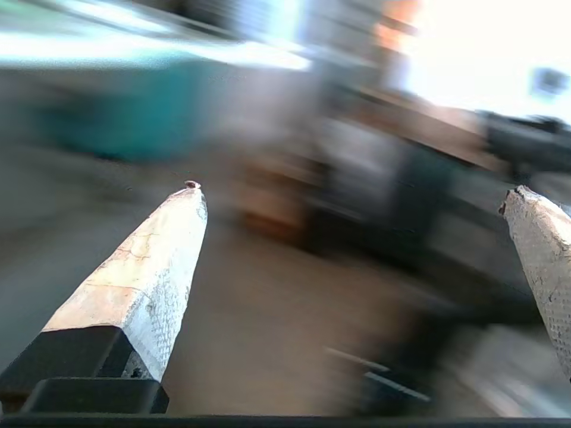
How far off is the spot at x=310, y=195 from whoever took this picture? 2.00 meters.
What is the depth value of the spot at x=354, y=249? 2.04 meters.
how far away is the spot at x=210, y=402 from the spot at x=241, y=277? 0.61 meters.
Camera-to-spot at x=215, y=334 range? 1.39 meters.
